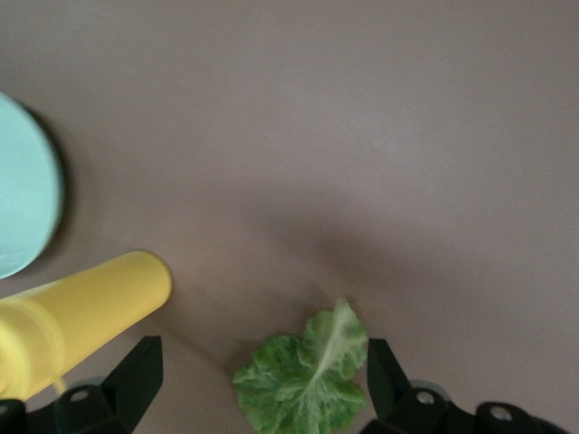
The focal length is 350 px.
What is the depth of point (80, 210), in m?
0.363
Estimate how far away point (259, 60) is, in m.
0.311
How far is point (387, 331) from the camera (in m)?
0.320
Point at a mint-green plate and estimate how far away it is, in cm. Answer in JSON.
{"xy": [31, 175], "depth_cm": 36.2}
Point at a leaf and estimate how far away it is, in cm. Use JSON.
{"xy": [296, 389], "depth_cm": 32.6}
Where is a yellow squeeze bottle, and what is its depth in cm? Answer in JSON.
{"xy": [55, 323], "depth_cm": 21.8}
